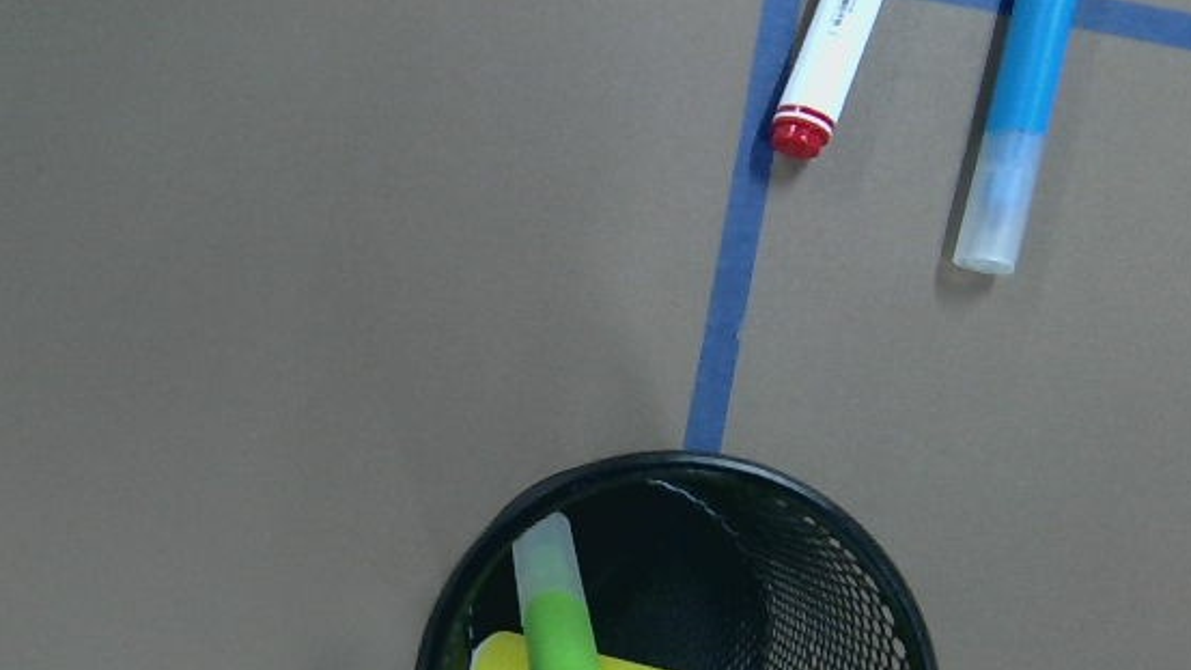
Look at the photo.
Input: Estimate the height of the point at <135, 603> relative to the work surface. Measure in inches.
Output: 0.0
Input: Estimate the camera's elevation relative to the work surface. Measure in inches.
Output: 10.4
